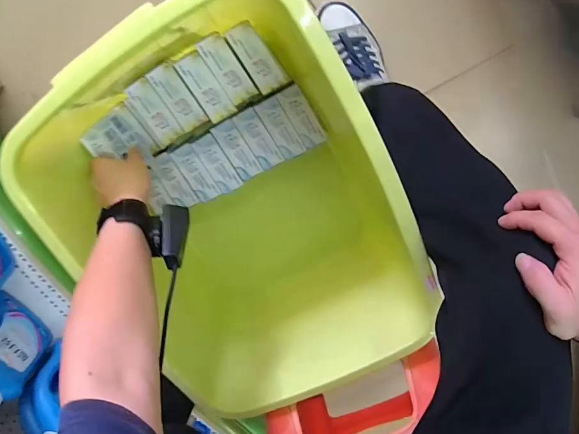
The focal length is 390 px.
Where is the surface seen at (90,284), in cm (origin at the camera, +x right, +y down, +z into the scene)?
(-17.4, 5.7, 30.7)

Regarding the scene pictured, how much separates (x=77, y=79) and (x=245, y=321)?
47.9 cm

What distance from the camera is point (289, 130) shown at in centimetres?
57.4

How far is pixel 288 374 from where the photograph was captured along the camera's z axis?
0.543m

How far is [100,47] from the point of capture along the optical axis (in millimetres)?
317

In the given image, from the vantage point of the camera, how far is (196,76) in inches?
18.38

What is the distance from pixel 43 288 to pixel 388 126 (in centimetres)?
60.0

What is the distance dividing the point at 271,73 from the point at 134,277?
0.990ft

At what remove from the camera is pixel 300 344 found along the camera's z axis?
571 mm

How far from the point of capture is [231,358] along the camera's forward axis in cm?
60.6

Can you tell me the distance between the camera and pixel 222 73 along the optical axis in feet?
1.543

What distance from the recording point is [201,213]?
731mm

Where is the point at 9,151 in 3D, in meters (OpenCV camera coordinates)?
(-0.297, -0.079, 0.339)

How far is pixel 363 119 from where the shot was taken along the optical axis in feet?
1.175

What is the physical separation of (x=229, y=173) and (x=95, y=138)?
20.7 centimetres

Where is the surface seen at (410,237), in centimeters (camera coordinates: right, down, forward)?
(13.4, 2.0, 41.7)

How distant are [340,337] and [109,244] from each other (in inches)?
14.01
